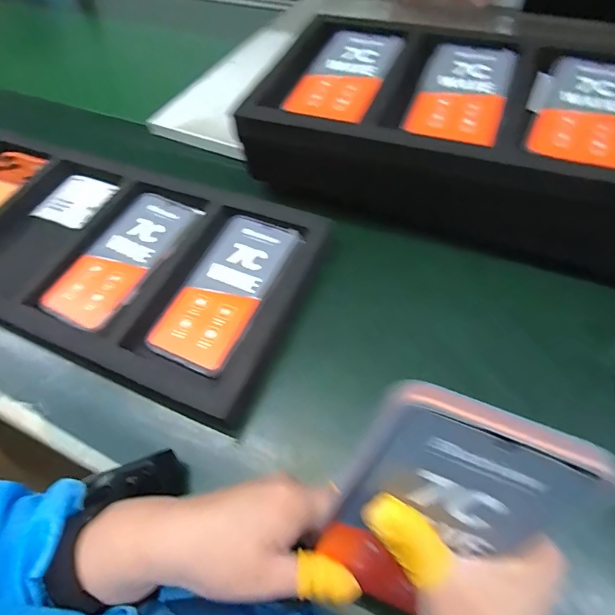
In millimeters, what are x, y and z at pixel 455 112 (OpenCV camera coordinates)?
(135, -178, 372)

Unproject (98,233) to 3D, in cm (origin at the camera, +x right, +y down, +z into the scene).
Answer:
(-22.4, -7.9, 43.7)

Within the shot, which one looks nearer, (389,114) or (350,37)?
(389,114)

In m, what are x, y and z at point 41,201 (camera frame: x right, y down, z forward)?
(-0.316, -0.126, 0.488)

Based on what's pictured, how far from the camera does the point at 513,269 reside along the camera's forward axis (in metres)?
0.395

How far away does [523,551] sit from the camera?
0.558ft

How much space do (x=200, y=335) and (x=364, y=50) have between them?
0.349 meters

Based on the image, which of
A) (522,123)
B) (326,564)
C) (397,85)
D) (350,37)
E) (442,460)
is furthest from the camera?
(350,37)

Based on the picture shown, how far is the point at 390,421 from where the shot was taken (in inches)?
5.97

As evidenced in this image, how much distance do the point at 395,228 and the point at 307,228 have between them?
0.101 metres

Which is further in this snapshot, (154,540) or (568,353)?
(568,353)

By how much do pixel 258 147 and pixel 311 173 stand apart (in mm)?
58

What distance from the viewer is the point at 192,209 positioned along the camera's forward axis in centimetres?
44.3

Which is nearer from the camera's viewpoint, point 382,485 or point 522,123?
point 382,485

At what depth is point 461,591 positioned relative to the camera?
0.174m

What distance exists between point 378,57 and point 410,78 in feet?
0.178

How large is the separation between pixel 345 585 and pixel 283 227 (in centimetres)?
30.7

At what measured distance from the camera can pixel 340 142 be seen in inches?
14.12

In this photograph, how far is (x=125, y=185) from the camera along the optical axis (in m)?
0.468

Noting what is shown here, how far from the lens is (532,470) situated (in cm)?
14.3

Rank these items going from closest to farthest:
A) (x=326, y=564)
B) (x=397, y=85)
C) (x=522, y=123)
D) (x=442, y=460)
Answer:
(x=442, y=460) < (x=326, y=564) < (x=522, y=123) < (x=397, y=85)

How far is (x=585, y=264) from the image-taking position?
14.86 inches

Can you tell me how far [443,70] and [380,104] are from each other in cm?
8.5
